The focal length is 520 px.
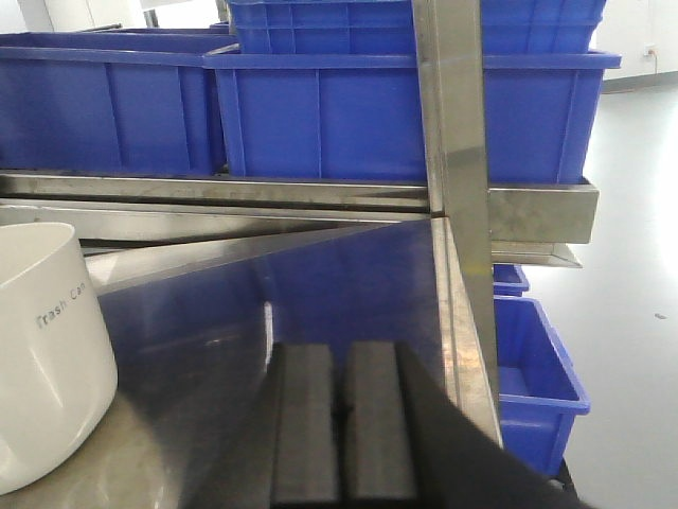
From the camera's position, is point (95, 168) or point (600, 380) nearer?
point (95, 168)

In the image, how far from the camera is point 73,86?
67.3cm

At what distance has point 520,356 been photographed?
128.9 centimetres

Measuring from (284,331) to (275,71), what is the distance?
321 millimetres

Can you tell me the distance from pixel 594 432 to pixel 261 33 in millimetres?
1027

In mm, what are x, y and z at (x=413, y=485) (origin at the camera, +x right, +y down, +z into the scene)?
(11, 36, 77)

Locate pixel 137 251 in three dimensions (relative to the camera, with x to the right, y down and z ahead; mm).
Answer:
(-224, 16, 587)

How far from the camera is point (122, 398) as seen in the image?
0.344m

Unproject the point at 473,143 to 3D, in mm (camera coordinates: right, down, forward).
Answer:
(140, -98, 548)

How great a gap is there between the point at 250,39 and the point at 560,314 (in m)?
1.248

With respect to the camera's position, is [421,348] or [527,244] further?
[527,244]

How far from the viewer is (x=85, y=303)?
1.043 feet

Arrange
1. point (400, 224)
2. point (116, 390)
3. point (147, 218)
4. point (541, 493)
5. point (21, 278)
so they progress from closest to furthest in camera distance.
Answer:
point (541, 493), point (21, 278), point (116, 390), point (400, 224), point (147, 218)

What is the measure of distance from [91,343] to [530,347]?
1107 millimetres

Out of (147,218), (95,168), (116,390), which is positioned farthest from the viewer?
(95,168)

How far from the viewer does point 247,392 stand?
0.336m

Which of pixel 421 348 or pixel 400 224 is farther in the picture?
pixel 400 224

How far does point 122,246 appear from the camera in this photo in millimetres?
652

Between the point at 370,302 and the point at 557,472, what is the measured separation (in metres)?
0.973

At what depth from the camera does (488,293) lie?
23.77 inches

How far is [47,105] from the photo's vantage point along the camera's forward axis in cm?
69.0

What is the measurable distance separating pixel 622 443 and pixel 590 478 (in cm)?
17.6

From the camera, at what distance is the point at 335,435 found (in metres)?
0.086
